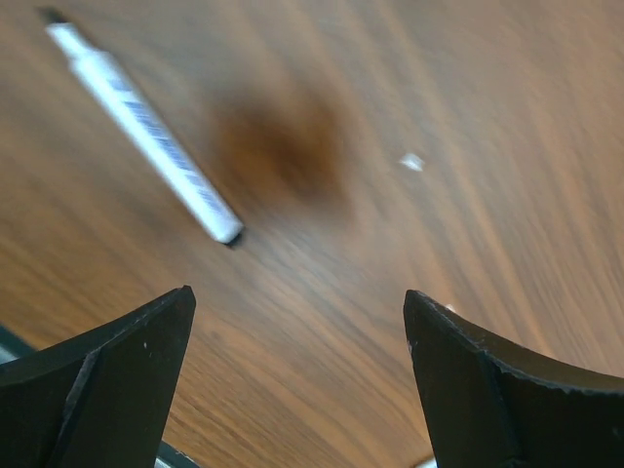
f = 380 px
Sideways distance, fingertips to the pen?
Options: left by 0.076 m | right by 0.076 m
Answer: left by 0.076 m
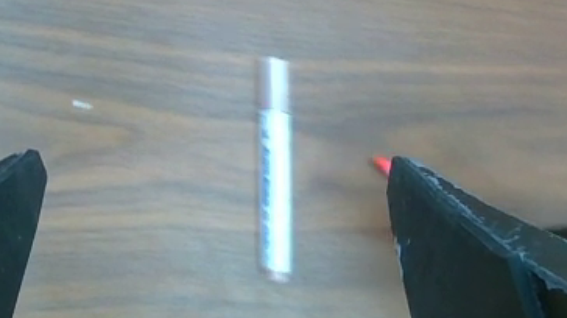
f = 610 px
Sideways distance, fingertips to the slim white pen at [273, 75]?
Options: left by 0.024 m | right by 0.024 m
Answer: right by 0.024 m
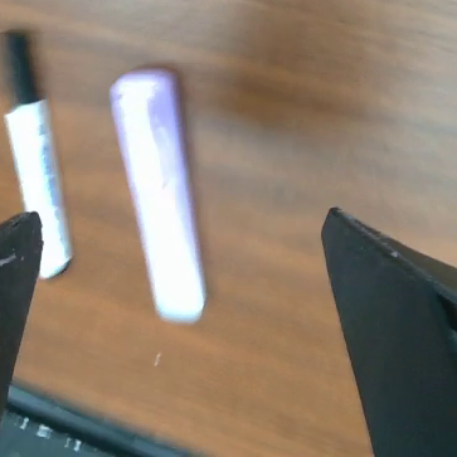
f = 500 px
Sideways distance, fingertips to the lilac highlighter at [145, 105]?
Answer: left by 0.014 m
